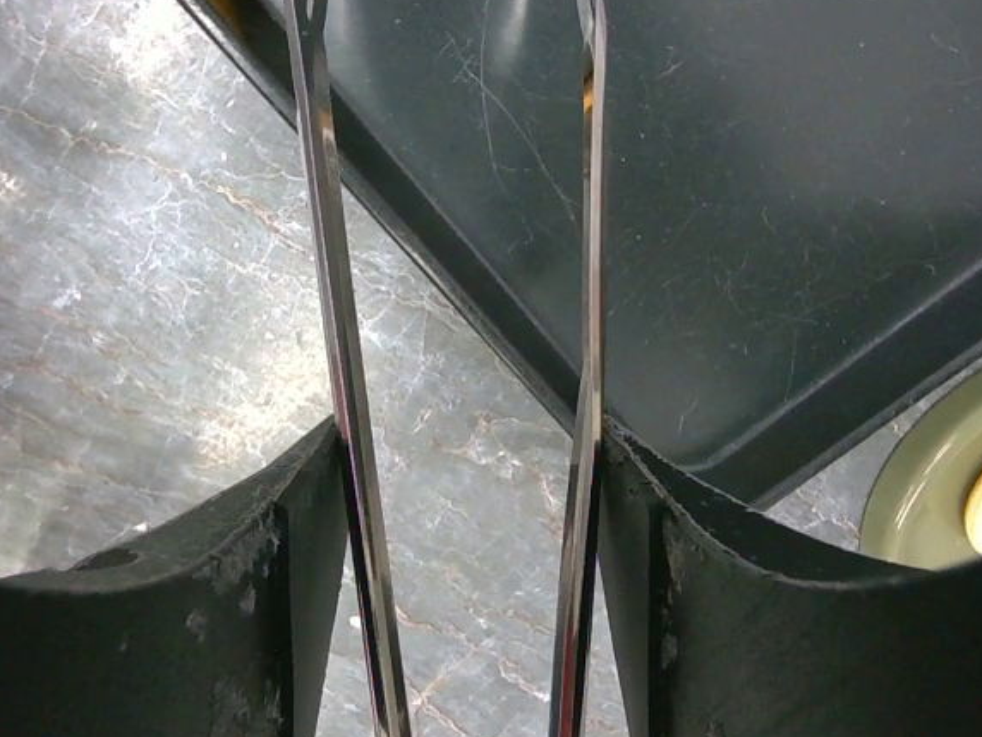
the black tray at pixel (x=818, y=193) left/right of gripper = right
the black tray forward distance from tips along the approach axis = 4.6 inches
